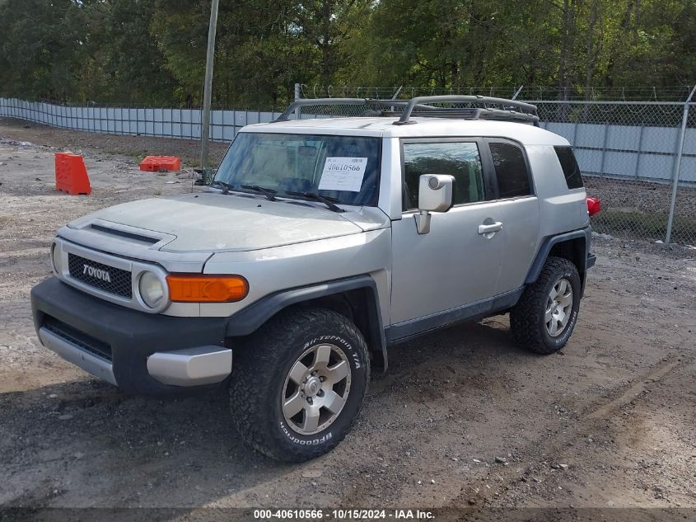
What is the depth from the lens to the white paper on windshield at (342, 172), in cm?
428.9
